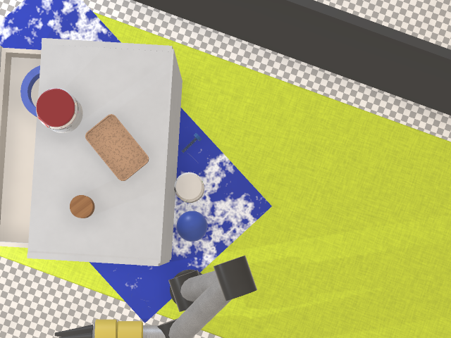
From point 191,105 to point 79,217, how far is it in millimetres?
653

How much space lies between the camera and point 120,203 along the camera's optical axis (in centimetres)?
262.8

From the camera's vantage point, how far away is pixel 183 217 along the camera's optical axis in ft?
10.182

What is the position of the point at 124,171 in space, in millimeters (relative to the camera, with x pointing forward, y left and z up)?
(2628, 183, -4)

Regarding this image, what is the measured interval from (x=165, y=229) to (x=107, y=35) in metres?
0.612

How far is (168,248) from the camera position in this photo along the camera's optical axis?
2.936m

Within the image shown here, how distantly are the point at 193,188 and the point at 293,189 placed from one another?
24.3 cm

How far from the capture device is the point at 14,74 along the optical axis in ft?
8.994

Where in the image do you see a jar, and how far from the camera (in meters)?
[59, 110], 2.510 meters

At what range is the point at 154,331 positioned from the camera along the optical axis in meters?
3.044

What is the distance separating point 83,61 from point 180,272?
657mm

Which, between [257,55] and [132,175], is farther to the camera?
[257,55]

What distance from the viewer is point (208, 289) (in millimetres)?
2842

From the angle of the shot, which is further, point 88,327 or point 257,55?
point 257,55

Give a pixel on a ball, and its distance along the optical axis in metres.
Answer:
(192, 226), 3.091 metres

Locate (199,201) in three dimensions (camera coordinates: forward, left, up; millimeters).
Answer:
(3161, 56, -70)

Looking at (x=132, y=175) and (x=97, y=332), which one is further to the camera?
(x=97, y=332)

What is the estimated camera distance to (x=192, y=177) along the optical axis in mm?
3051

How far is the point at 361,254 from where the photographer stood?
3.156m
